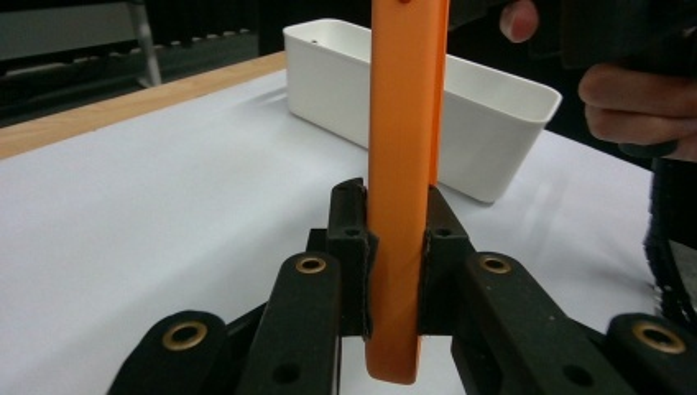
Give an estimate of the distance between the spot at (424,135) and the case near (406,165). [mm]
7
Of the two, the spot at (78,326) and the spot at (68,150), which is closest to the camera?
spot at (78,326)
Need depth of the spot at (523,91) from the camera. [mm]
357
